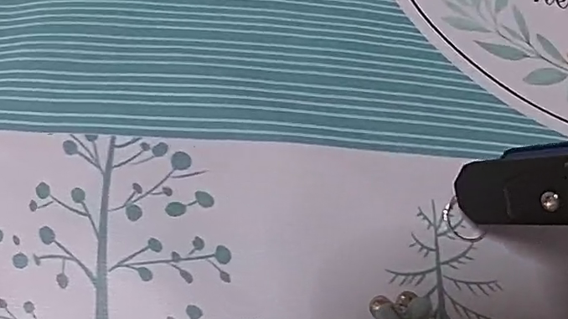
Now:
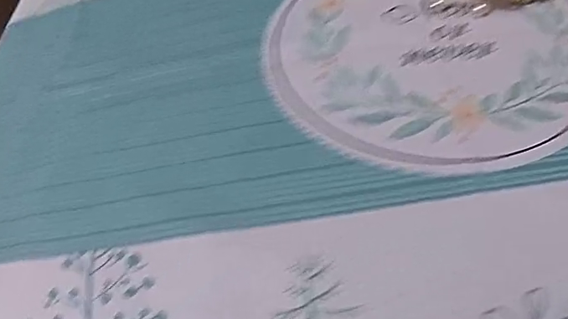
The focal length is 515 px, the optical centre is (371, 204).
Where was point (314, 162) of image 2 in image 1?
[439, 85]
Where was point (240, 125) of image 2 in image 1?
[342, 9]
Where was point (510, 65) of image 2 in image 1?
out of view
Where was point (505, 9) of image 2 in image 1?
out of view
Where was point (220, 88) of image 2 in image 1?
out of view
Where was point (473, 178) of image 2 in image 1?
out of view
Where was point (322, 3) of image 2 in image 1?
out of view
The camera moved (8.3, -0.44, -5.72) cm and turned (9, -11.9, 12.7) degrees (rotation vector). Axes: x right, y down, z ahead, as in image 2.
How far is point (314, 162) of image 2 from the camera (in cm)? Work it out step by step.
Same point in image 1: (439, 85)
Lens distortion: small
Corrected for the turn = (439, 85) rotated by (-9, 11.9, -12.7) degrees = (528, 140)
Disparity in x = 528 - 314 = 214 px
Pixels from centre = 528 - 371 = 157 px
Depth = (focal length * move right - pixels from centre * move ahead) / disparity = (515 * 8.3 - 157 * (-5.72)) / 214 = (4274.5 - (-898.04)) / 214 = 5172.54 / 214 = 24.2 cm
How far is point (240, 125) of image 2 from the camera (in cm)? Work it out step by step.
Same point in image 1: (342, 9)
Lens distortion: too large to triangulate
Depth by eye ≈ 25.6 cm
